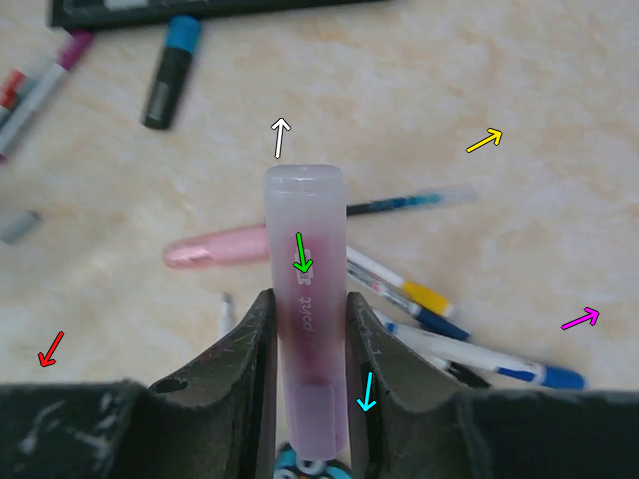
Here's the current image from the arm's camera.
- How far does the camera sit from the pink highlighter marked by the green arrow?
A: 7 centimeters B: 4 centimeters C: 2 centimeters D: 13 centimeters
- D
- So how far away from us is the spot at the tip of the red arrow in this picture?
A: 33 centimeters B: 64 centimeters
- A
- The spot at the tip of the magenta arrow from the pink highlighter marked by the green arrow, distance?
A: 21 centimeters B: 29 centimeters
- B
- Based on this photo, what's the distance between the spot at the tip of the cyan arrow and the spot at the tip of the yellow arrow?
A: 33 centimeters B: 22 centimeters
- A
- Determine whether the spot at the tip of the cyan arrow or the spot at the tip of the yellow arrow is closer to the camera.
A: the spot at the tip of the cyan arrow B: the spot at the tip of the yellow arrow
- A
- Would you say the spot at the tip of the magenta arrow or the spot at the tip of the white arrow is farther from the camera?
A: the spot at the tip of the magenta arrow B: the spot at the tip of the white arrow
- B
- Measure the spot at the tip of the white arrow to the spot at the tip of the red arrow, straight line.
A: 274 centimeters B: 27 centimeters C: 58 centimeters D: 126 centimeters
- B
